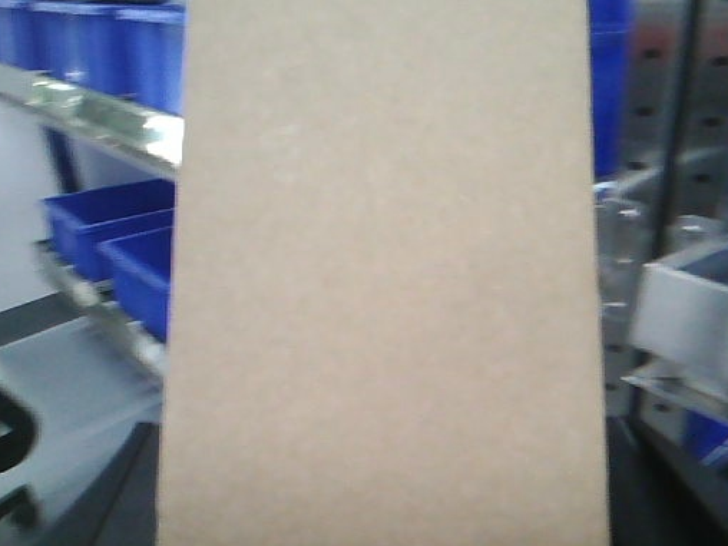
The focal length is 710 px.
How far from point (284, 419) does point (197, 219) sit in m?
0.025

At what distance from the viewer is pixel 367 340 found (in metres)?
0.079

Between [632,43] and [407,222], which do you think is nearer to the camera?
[407,222]

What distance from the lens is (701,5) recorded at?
1.813 ft

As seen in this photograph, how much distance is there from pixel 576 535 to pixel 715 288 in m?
0.458

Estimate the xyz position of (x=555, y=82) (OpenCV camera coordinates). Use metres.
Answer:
(0.023, -0.023, 0.084)

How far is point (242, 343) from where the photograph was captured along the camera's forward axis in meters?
0.078

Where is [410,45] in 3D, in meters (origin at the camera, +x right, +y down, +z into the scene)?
(0.005, -0.027, 0.084)

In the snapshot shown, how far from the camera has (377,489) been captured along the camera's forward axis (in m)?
0.080

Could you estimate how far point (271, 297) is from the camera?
77 millimetres

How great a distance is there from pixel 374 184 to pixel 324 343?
1.9 cm

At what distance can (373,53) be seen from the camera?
0.272 ft

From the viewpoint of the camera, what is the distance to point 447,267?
7.9 centimetres

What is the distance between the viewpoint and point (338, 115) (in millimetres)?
81

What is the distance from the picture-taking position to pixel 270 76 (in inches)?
3.31

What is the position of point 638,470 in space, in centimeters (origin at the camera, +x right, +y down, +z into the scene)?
(3.6, 2.6, 9.3)

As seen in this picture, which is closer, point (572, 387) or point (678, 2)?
point (572, 387)

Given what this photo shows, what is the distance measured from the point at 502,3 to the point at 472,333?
0.040 metres

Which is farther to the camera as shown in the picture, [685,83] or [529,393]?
[685,83]
